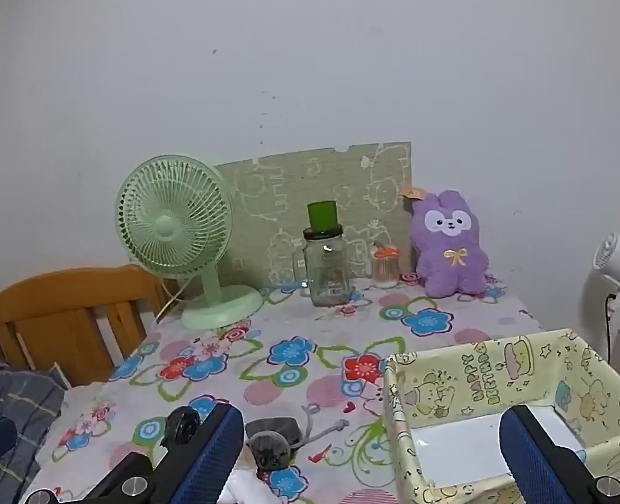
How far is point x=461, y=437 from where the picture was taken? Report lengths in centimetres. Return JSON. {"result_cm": 30.2}
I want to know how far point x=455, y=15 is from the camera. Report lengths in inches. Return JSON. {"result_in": 24.8}
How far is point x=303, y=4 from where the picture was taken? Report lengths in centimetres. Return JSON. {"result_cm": 66.3}
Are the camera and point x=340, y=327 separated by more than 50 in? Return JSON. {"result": false}
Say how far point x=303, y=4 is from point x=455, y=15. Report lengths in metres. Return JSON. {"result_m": 0.312}
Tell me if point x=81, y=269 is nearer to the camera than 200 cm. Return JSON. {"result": true}
